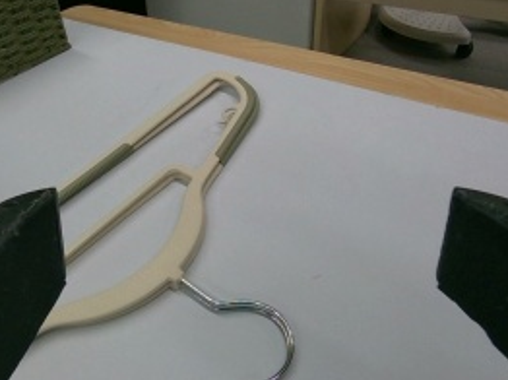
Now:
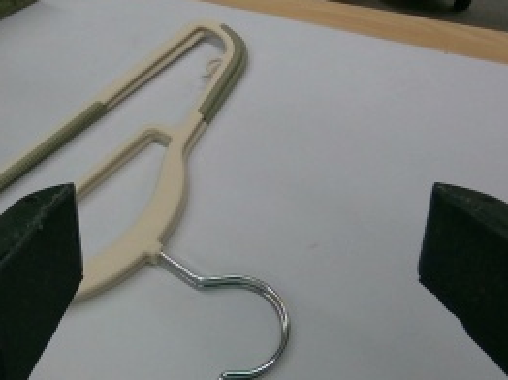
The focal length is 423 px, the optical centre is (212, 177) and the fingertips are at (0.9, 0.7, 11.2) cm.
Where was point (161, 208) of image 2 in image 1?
[182, 239]
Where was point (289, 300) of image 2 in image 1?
[295, 325]
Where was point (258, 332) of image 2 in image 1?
[266, 350]
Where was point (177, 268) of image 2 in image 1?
[196, 293]
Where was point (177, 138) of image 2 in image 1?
[196, 178]
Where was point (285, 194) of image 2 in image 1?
[293, 231]
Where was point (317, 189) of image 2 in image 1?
[321, 227]
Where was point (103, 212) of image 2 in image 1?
[129, 243]
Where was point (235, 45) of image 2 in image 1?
[248, 95]
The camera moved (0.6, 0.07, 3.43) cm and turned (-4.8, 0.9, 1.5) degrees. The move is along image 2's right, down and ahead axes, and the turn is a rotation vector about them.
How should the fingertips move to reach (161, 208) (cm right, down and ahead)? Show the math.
Match in image 1: (182, 239)
Lens distortion: small
With the camera's turn undone = (182, 239) rotated by (4.8, -0.9, -1.5) degrees = (177, 204)
Shift in x = 177 − 161 = 16 px
Pixels from centre = 177 − 212 = -35 px
Depth = (focal length × move right − pixels from centre × move ahead) / shift = (423 × 0.6 − (-35) × 3.43) / 16 = (253.8 − (-120.05)) / 16 = 373.85 / 16 = 23.4 cm
Right of the camera = (x − centre x) × depth / focal length = (161 − 212) × 23.4 / 423 = -2.8 cm
Down from the camera = (y − centre y) × depth / focal length = (208 − 177) × 23.4 / 423 = 1.7 cm
Offset = (right, down, depth) − fingertips = (-2.8, 1.7, 23.4) − (0.9, 0.7, 11.2) = (-3.7, 1.0, 12.2) cm
If I closed now, would that point be between the fingertips? no
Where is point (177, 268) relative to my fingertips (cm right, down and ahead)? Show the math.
Match in image 1: (196, 293)
Lens distortion: small
With the camera's turn undone = (196, 293) rotated by (4.8, -0.9, -1.5) degrees = (192, 256)
Shift in x = 192 − 177 = 15 px
Pixels from centre = 192 − 212 = -20 px
Depth = (focal length × move right − pixels from centre × move ahead) / shift = (423 × 0.6 − (-20) × 3.43) / 15 = (253.8 − (-68.6)) / 15 = 322.4 / 15 = 21.5 cm
Right of the camera = (x − centre x) × depth / focal length = (177 − 212) × 21.5 / 423 = -1.8 cm
Down from the camera = (y − centre y) × depth / focal length = (268 − 177) × 21.5 / 423 = 4.6 cm
Offset = (right, down, depth) − fingertips = (-1.8, 4.6, 21.5) − (0.9, 0.7, 11.2) = (-2.7, 3.9, 10.3) cm
If I closed now, would that point be between the fingertips? no
